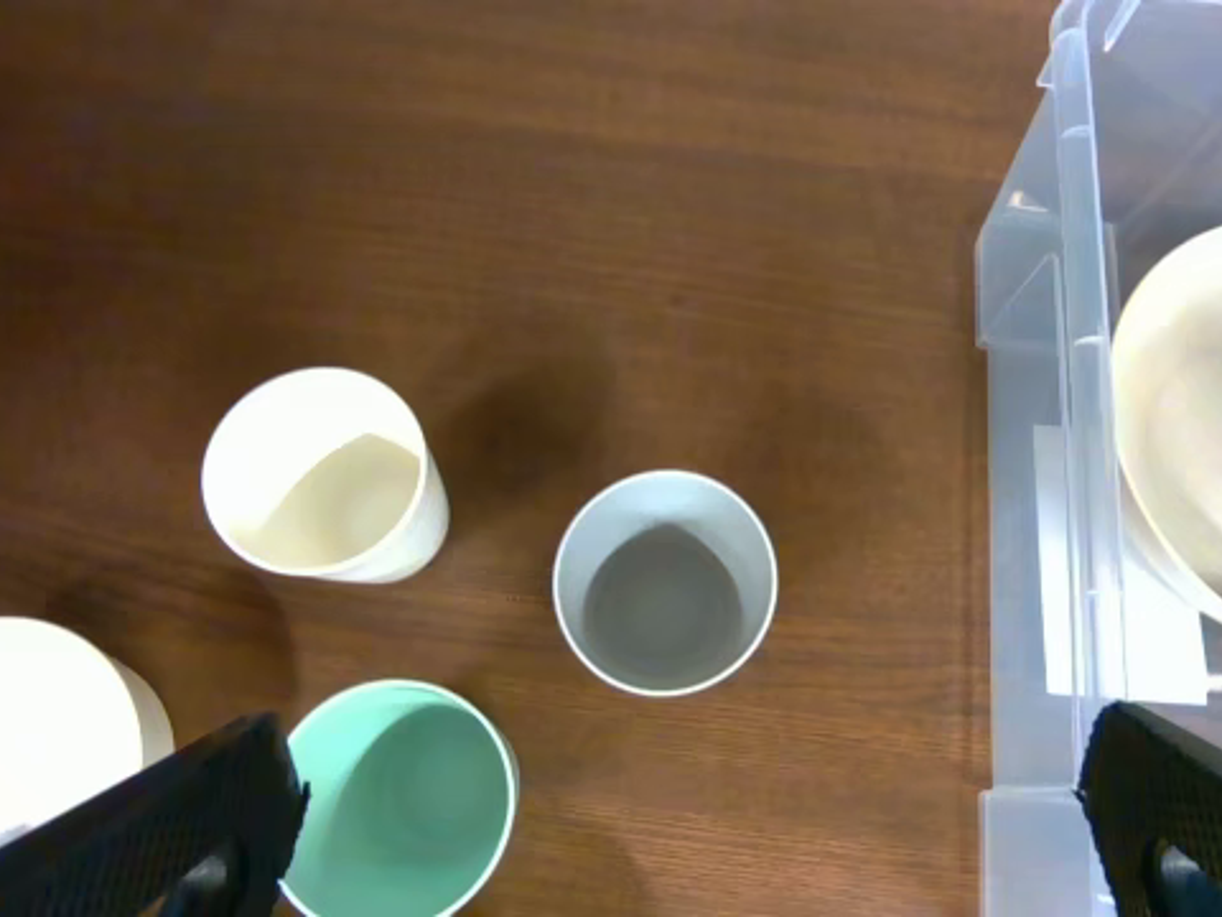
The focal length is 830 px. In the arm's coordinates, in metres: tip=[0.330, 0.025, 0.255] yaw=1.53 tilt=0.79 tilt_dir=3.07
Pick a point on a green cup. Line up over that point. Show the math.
Green cup: pixel (406, 762)
Going straight down, the gripper lands at: (674, 748)
Offset right in the picture: about -0.109 m
Offset up in the picture: about -0.006 m
Picture right, in the arm's axes = (cos(yaw), sin(yaw)) = (cos(1.53), sin(1.53)) = (0.041, 0.999)
Picture up, in the arm's axes = (-sin(yaw), cos(yaw)) = (-0.999, 0.041)
Move = offset right * picture right + offset up * picture up = -0.109 * (0.041, 0.999) + (-0.006) * (-0.999, 0.041) = (0.002, -0.109) m
Goal = tip + move = (0.330, 0.025) + (0.002, -0.109) = (0.332, -0.084) m
Distance to move = sqrt(0.002^2 + (-0.109)^2) = 0.109 m
Already lined up (within 0.02 m)? 0.109 >= 0.02, so no
